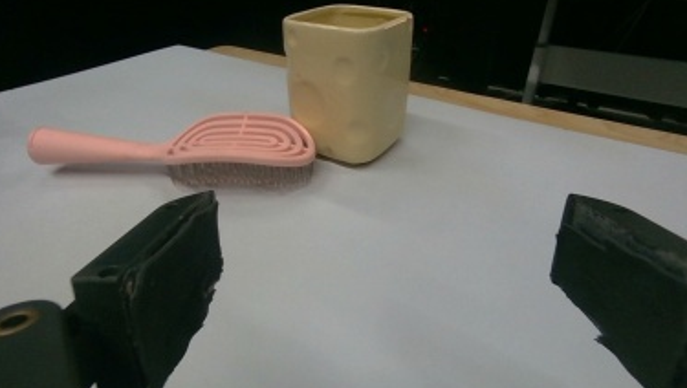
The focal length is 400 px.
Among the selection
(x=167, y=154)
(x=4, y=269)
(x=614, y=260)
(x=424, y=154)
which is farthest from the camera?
(x=424, y=154)

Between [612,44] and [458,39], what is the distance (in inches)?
24.10

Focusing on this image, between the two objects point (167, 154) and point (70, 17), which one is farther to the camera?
point (70, 17)

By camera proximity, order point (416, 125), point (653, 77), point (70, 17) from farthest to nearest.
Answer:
point (653, 77) > point (70, 17) > point (416, 125)

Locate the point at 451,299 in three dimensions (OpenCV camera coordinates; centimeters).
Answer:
(5.9, 5.7, 21.6)

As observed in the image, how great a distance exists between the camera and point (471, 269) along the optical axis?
23.4 centimetres

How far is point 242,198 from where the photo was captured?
0.977ft

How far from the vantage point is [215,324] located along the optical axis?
0.21 m

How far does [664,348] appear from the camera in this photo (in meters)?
0.07

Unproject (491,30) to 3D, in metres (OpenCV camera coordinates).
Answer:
(0.625, -0.691, 1.663)

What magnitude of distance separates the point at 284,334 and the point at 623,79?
1.68 metres

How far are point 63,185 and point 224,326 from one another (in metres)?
0.21

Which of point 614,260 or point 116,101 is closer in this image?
point 614,260

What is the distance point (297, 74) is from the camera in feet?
1.01

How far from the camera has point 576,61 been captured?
148.9cm

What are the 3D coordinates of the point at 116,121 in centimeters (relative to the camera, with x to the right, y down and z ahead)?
(-23.7, -7.5, 41.3)

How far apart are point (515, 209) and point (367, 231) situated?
0.11 meters

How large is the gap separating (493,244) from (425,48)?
1.89 metres

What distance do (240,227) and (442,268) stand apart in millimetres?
134

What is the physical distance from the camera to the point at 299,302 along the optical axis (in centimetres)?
21.7

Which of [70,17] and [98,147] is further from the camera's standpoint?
[70,17]

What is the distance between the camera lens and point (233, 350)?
0.19 m

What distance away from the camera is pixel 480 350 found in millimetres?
191
